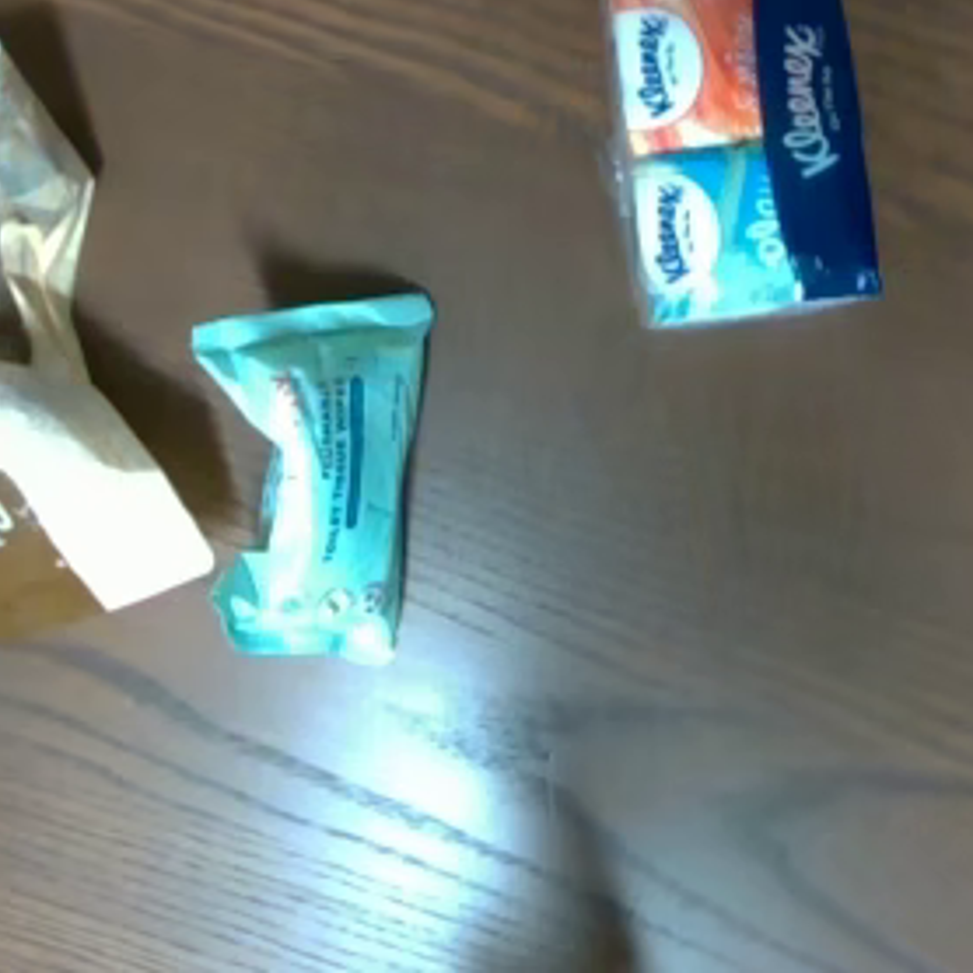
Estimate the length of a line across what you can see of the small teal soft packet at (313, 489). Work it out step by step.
True span ~ 11.7 cm
Edges: (313, 306), (313, 652)
Span in the image = 652 - 306 = 346 px
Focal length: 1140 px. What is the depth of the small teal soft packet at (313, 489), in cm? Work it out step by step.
Distance from the camera = focal length * true span / span in the image = 1140 * 11.7 / 346 = 38.5 cm
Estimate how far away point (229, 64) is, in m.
0.418
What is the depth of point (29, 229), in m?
0.404
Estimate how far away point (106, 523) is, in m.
0.381
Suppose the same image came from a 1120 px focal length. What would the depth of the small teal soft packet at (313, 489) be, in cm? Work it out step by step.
Distance from the camera = focal length * true span / span in the image = 1120 * 11.7 / 346 = 37.9 cm
